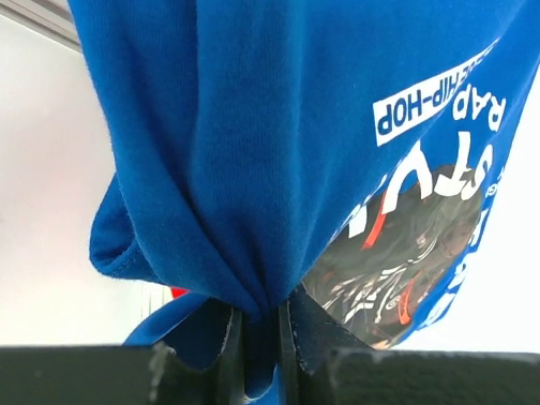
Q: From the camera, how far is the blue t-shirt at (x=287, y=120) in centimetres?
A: 9.7 centimetres
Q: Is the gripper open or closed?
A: The gripper is closed on some blue cloth.
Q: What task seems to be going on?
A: Folding
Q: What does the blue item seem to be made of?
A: Fabric
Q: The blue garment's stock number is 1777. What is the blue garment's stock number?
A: It is 1777.
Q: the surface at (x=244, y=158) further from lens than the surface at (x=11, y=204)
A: No
